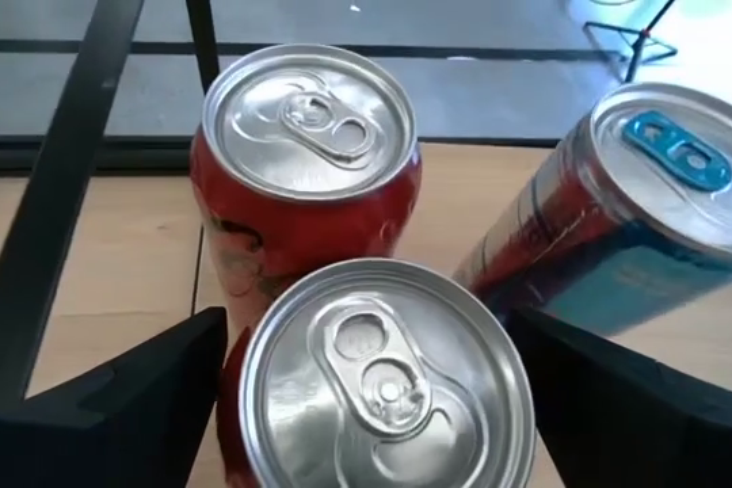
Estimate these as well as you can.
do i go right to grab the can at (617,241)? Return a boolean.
true

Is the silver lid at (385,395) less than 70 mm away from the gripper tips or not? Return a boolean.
true

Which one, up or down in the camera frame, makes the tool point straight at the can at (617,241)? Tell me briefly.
It's up.

